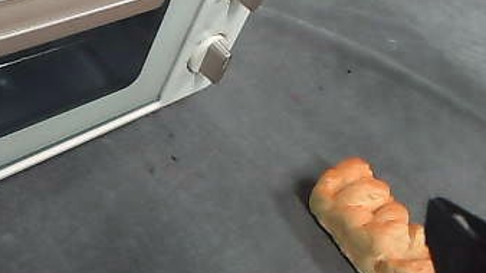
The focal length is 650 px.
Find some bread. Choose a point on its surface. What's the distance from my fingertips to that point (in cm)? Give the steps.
Where the fingertips would meet: pixel (191, 220), depth ≈ 12.3 cm
Bread: pixel (352, 203), depth ≈ 48.8 cm
Forward = object depth − fingertip depth = 48.8 − 12.3 = 36.5 cm
Right of the fingertips ≈ 12.3 cm
Down from the fingertips ≈ 7.5 cm
Straight-line distance = √(forward² + right² + down²) = √(36.5² + 12.3² + 7.5²) = 39.2 cm
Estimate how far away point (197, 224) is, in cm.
47.5
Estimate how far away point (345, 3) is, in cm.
76.8
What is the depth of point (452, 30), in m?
0.803
